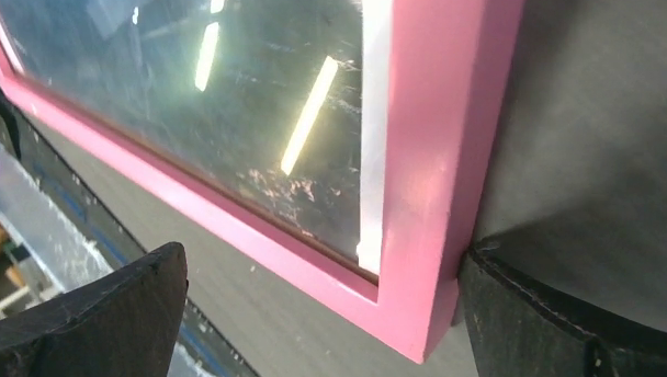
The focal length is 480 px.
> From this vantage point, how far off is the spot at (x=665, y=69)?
about 9.0 cm
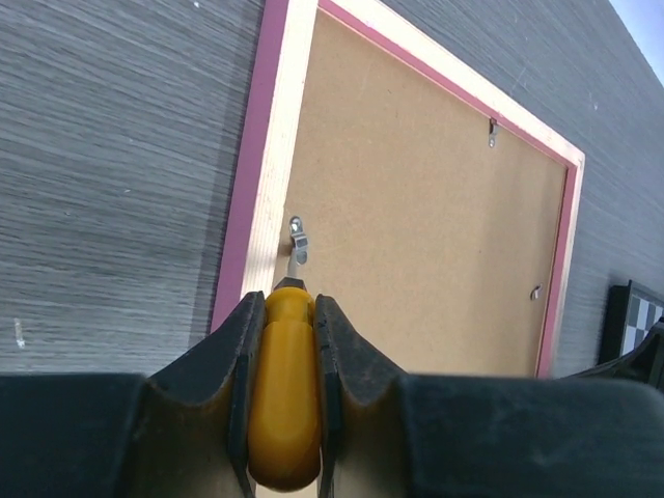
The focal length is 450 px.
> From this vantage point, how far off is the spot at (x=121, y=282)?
about 16.8 cm
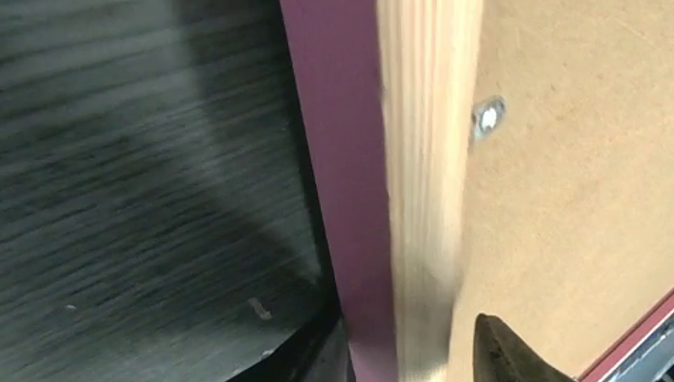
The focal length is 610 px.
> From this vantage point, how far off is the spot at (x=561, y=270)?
about 21.9 cm
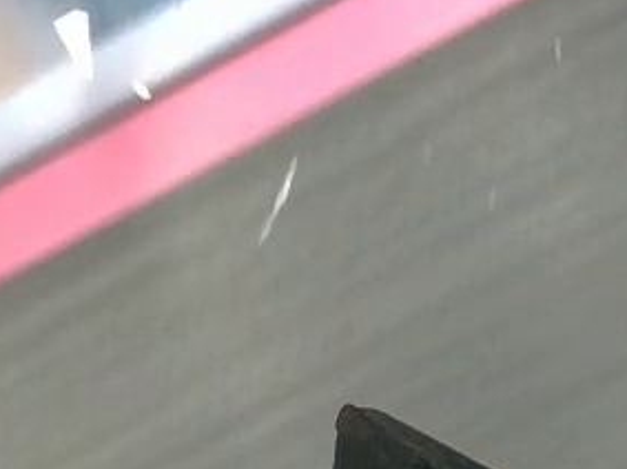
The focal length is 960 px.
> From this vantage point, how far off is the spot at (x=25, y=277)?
about 25.0 cm
